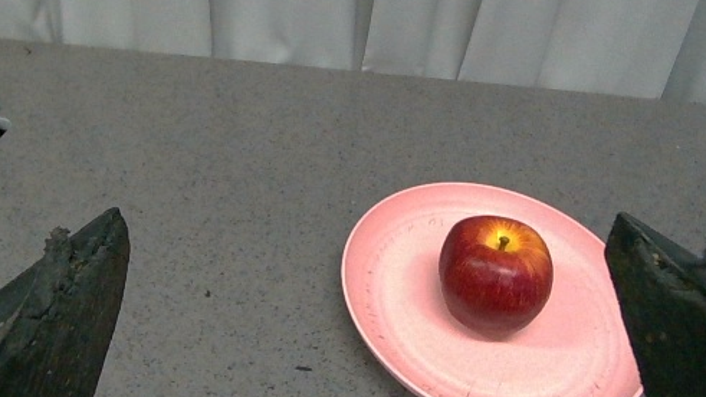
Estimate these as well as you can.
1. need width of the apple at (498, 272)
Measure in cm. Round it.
I'd put it at 7 cm.
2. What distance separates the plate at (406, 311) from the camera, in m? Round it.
0.43 m.
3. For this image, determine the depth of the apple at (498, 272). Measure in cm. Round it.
The depth is 38 cm.
